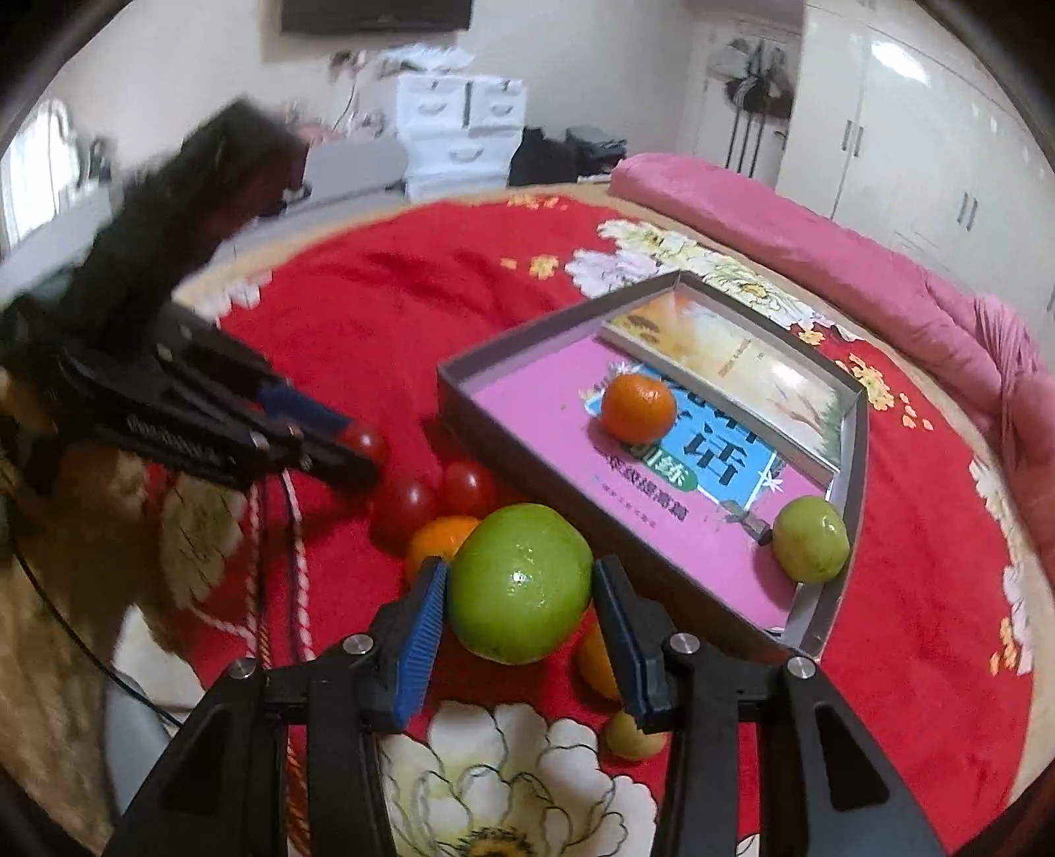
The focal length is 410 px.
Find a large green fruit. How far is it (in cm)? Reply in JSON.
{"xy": [518, 591], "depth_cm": 10.6}
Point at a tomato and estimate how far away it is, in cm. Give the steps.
Pixel: (467, 492)
Endpoints: (441, 484), (496, 492)
Span in pixels = √((496 - 441)² + (492 - 484)²) = 56 px
True span ≈ 2.5 cm
Distance = focal length · true span / span in pixels = 410 · 2.5 / 56 = 18.3 cm
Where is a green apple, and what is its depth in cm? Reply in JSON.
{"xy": [811, 542], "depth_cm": 14.8}
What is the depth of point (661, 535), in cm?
18.3
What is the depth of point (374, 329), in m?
0.28
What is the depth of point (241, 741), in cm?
4.4
